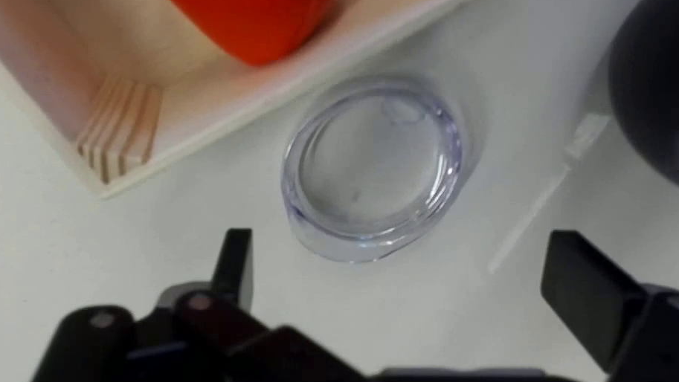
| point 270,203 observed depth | 9.3 inches |
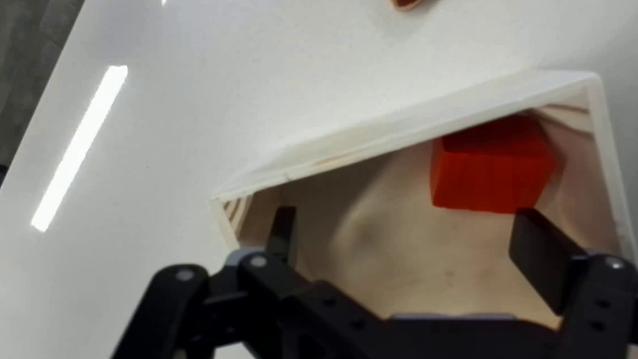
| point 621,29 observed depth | 6.5 inches |
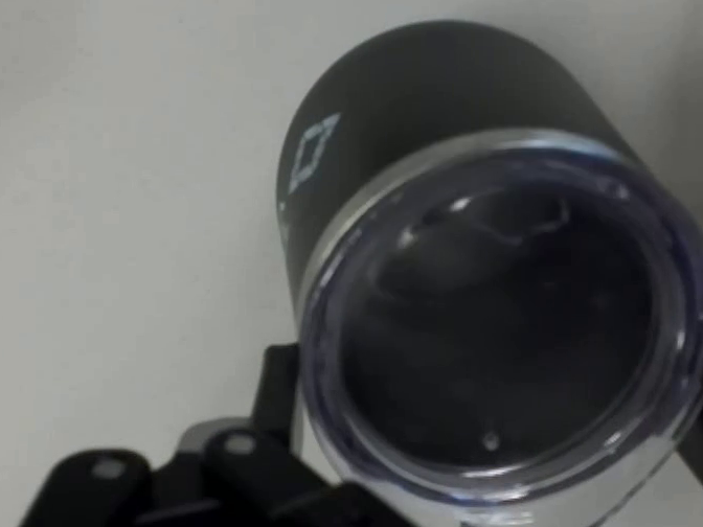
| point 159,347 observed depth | 10.8 inches |
